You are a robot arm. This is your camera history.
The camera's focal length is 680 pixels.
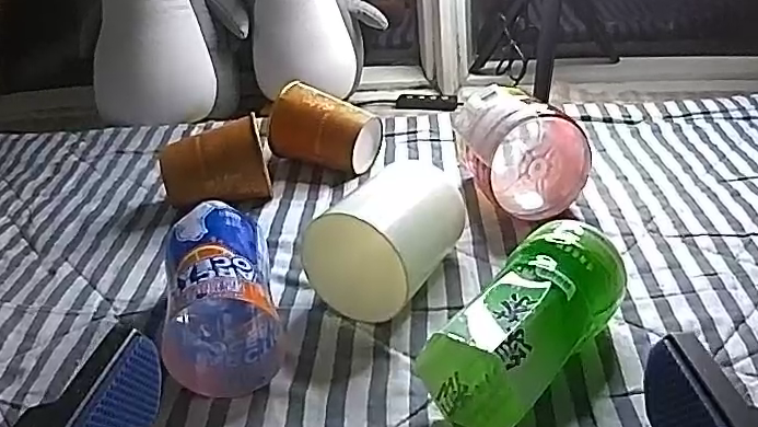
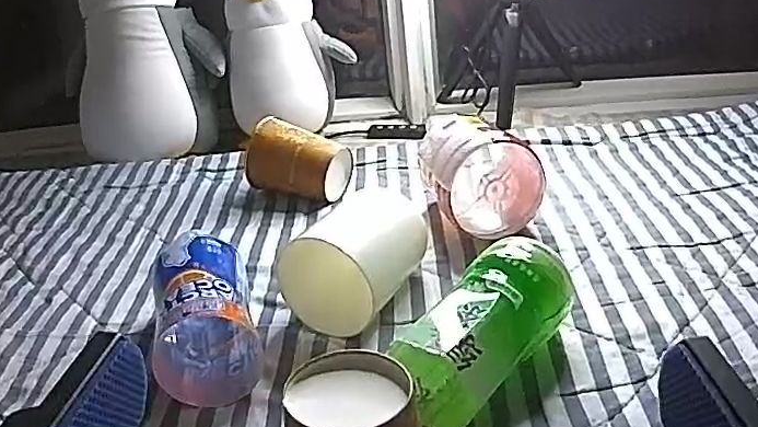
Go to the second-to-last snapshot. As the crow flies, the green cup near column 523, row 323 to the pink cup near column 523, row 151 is 196 mm.
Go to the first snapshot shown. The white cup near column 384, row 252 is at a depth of 382 mm.
